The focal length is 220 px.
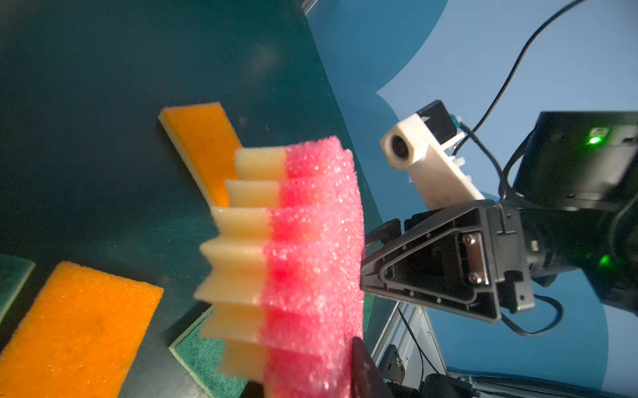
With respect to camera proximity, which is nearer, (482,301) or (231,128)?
(482,301)

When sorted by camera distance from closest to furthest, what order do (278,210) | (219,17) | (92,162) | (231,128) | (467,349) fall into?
(278,210)
(92,162)
(231,128)
(219,17)
(467,349)

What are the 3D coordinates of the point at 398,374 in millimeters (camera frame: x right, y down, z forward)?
(171, 290, 454)

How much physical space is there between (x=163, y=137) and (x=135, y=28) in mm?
116

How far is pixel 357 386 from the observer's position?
7.2 cm

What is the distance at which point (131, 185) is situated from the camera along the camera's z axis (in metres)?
0.211

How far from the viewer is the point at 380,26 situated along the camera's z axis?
48.7cm

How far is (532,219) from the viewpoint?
171mm

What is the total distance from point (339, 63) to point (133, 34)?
1.442ft

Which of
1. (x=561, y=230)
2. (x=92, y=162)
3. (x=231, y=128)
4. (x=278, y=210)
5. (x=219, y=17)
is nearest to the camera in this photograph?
(x=278, y=210)

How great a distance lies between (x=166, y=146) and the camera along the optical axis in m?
0.241

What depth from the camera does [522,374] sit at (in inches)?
22.53

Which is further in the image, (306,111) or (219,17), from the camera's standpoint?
(306,111)

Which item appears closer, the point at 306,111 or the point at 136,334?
the point at 136,334

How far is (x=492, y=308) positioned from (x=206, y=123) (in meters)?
0.300

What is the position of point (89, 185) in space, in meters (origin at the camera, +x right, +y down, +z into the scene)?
(-0.191, -0.029, 0.190)

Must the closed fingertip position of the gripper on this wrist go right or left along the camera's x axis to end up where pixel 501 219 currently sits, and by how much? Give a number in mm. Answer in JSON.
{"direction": "right", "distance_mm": 116}

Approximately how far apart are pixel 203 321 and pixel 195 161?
153 millimetres

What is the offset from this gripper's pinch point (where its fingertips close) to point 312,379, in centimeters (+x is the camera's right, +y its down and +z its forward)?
(0.0, -0.8, -2.9)

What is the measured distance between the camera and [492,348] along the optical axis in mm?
584

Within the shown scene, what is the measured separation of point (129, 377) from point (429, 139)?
11.62 inches

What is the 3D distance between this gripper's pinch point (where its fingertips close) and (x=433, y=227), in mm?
98

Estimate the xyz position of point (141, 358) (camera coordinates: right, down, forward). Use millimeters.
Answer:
(-148, 109, 190)

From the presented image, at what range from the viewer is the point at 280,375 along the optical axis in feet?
0.221

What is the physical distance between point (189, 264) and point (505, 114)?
0.591m

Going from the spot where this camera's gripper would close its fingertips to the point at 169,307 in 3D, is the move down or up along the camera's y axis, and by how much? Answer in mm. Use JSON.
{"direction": "down", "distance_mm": 25}

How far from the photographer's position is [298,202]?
77mm
